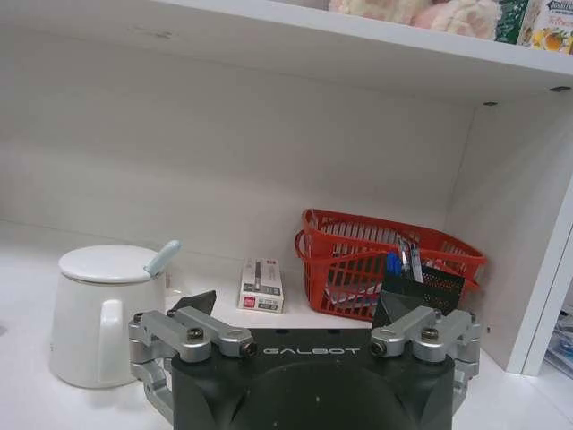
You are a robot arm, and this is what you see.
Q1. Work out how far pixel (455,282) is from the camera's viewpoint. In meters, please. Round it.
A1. 0.38

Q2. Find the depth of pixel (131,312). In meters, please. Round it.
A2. 0.27

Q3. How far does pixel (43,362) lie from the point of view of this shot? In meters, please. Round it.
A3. 0.30

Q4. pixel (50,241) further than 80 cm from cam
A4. no

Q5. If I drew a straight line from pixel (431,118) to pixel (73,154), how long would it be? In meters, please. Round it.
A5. 0.61

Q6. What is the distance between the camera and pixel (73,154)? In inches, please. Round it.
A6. 23

